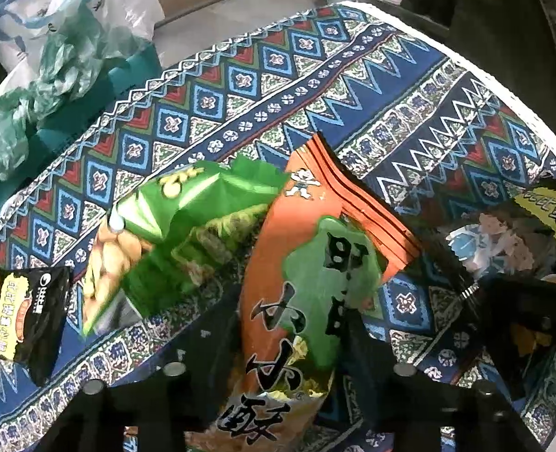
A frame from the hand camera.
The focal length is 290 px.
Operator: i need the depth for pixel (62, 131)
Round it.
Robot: 28 cm
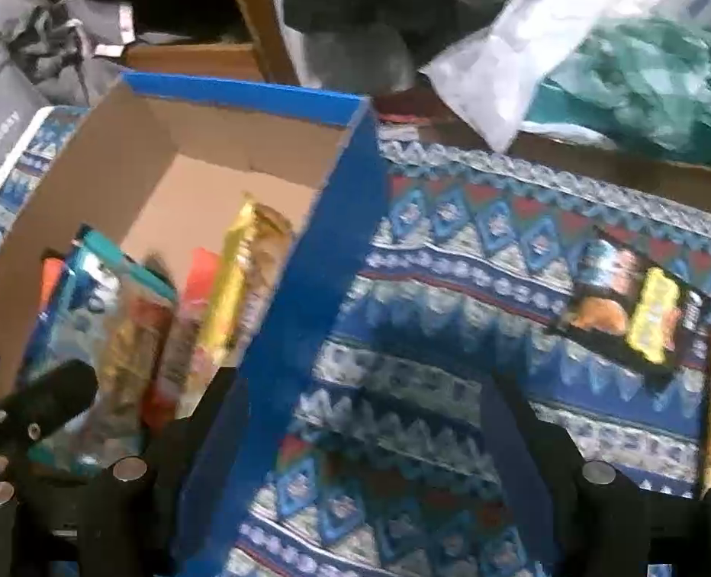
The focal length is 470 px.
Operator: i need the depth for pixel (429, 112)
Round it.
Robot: 75 cm
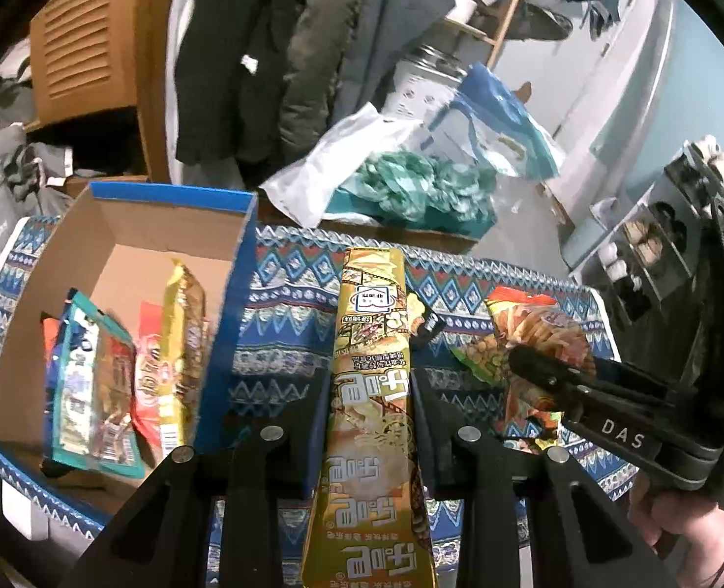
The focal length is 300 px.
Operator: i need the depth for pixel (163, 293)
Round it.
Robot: 30 cm
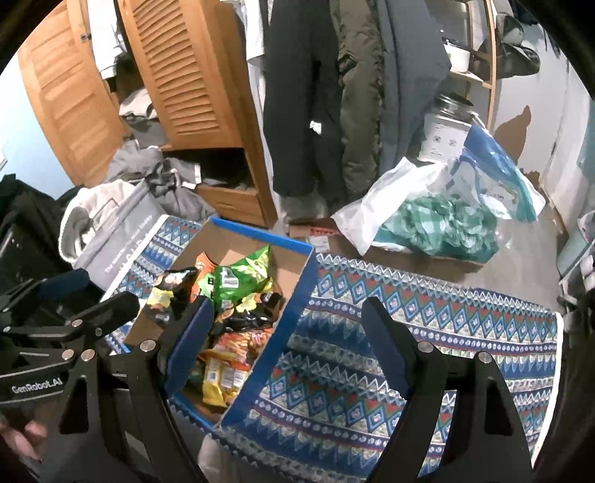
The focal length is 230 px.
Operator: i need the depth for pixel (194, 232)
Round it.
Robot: 57 cm
